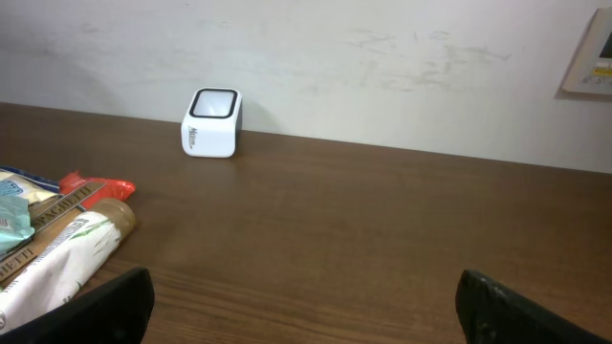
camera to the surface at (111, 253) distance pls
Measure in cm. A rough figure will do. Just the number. 33
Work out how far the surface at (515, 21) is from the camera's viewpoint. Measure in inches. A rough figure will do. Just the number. 20
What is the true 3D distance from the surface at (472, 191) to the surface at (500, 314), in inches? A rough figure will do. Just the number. 19
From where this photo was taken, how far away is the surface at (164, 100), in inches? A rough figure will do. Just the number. 26
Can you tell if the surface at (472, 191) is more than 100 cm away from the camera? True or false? False.
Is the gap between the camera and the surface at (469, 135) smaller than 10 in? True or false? False.
